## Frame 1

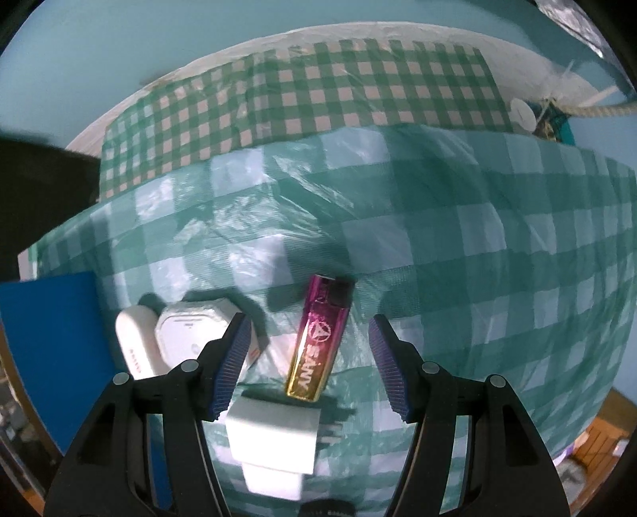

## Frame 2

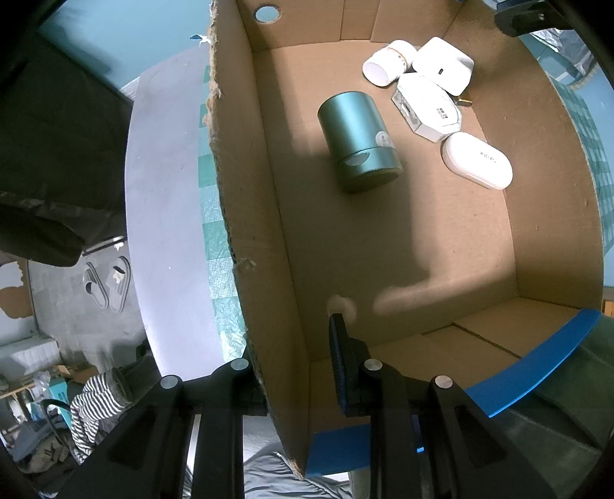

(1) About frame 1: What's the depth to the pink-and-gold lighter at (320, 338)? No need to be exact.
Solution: 5 inches
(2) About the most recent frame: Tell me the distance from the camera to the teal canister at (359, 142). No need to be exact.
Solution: 5 inches
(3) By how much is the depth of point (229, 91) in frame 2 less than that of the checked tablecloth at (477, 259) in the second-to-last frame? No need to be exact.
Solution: 2 inches
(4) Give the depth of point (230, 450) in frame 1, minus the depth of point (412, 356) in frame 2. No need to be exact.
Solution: 1 inch
